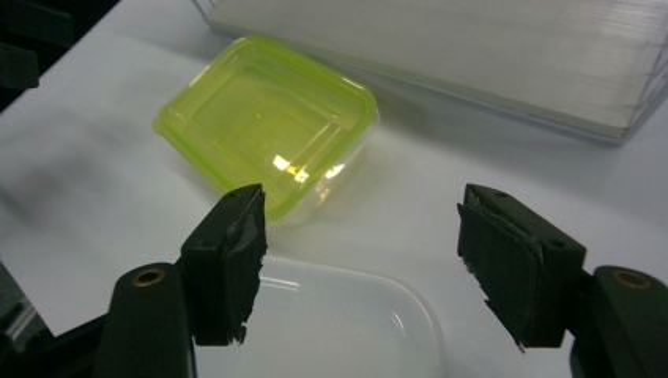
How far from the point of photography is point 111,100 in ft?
1.227

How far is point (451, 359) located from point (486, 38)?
22.2cm

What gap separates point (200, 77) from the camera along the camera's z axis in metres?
0.267

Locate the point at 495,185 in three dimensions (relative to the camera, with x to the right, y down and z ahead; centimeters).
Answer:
(10.4, -0.2, 21.9)

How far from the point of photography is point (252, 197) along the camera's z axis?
3.57 inches

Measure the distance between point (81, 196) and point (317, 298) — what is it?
0.255m

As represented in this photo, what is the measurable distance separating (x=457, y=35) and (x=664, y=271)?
0.198m

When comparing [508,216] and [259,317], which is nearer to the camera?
[508,216]

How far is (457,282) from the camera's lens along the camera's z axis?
20.0 centimetres

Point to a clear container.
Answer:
[331, 323]

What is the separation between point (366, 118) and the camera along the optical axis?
20.8 cm

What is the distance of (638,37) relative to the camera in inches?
8.67

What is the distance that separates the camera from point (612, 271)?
0.066 metres

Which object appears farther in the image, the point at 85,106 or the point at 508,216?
the point at 85,106

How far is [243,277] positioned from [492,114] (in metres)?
0.222

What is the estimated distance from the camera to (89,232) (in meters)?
0.296

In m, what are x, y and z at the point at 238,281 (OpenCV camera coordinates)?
(-0.021, 0.021, 0.076)

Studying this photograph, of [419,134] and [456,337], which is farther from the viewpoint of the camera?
[419,134]
